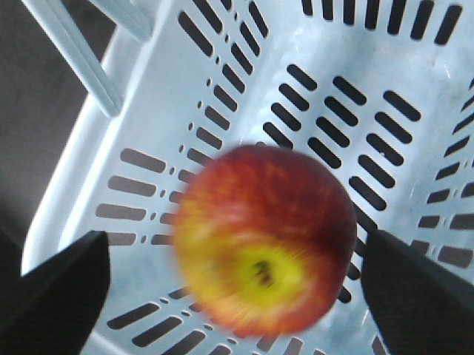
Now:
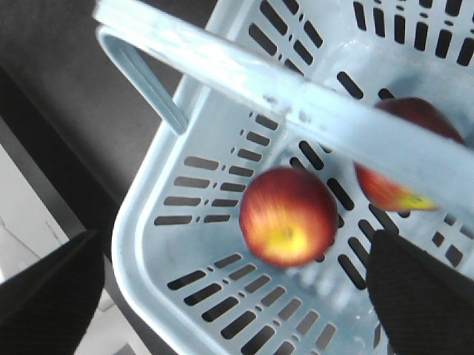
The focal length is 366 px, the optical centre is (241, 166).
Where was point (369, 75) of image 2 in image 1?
[320, 65]
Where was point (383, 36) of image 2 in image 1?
[331, 19]
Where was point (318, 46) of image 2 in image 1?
[264, 33]
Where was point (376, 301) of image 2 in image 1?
on the gripper
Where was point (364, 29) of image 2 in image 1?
[311, 15]
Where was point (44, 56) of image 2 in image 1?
out of view
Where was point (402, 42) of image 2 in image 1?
[351, 23]
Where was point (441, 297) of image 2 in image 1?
on the gripper
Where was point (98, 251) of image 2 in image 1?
on the gripper
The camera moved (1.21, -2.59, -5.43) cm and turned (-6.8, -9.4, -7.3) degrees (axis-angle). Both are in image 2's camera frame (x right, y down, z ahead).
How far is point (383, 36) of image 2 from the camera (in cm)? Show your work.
Same point in image 1: (331, 19)
Lens distortion: small
Without the rotation = (331, 19) rotated by (6.8, 9.4, 7.3) degrees = (429, -27)
Shift in y = -27 - 36 = -63 px
Pixels from centre = -27 - 166 = -193 px
Depth = (focal length · move down - pixels from centre · move ahead) / shift = (366 · (-2.59) - (-193) · (-5.43)) / (-63) = (-947.94 - 1047.99) / (-63) = -1995.93 / (-63) = 31.7 cm
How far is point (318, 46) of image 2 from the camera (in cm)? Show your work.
Same point in image 1: (264, 33)
Lens distortion: small
Without the rotation = (264, 33) rotated by (6.8, 9.4, 7.3) degrees = (350, -15)
Shift in y = -15 - 46 = -61 px
Pixels from centre = -15 - 166 = -181 px
Depth = (focal length · move down - pixels from centre · move ahead) / shift = (366 · (-2.59) - (-181) · (-5.43)) / (-61) = (-947.94 - 982.83) / (-61) = -1930.77 / (-61) = 31.7 cm
